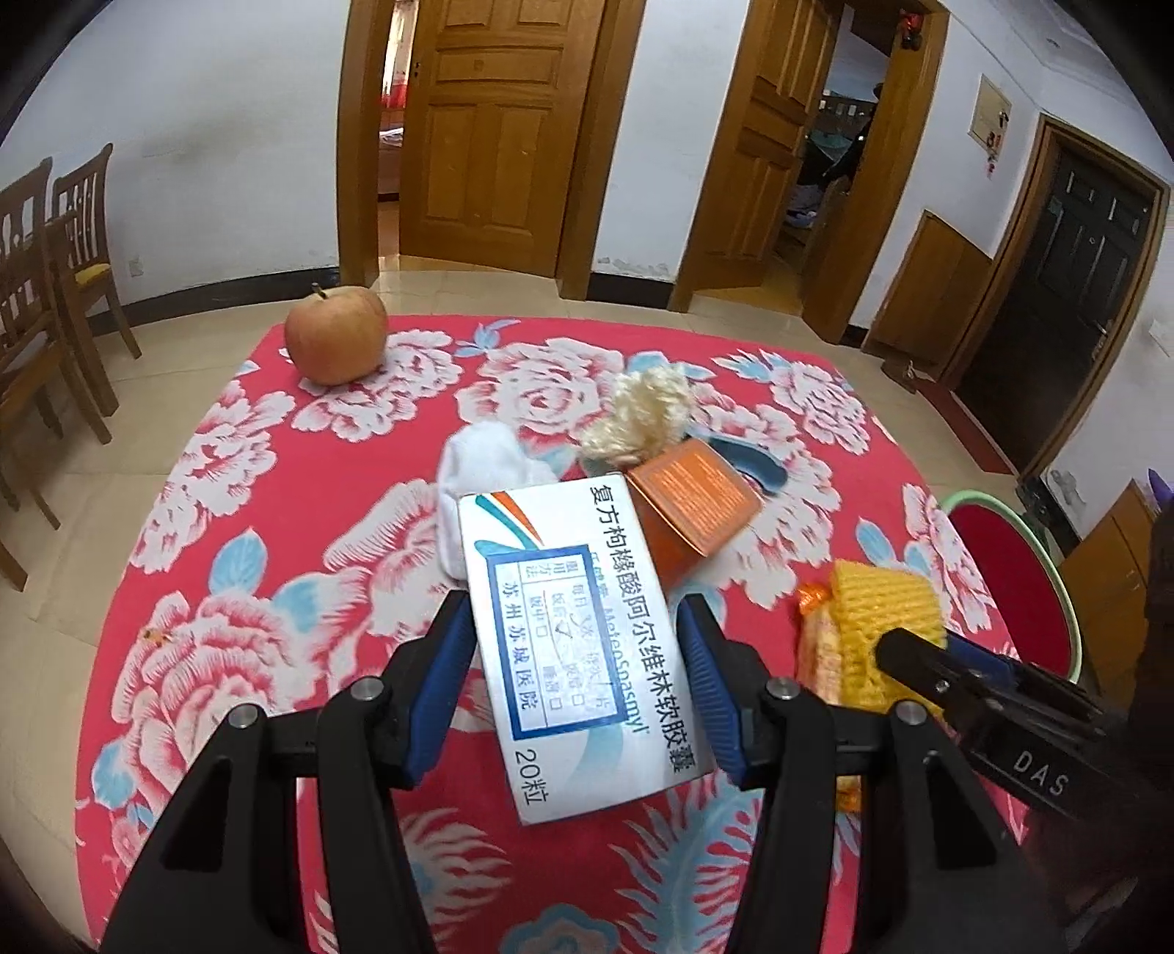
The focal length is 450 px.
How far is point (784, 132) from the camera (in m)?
1.532
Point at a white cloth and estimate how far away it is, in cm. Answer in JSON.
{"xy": [483, 459], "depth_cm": 17.4}
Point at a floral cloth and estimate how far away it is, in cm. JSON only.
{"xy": [283, 568], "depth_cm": 17.0}
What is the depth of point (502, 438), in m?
0.179
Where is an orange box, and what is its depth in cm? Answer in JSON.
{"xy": [690, 501], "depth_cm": 17.5}
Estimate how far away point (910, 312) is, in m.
1.806
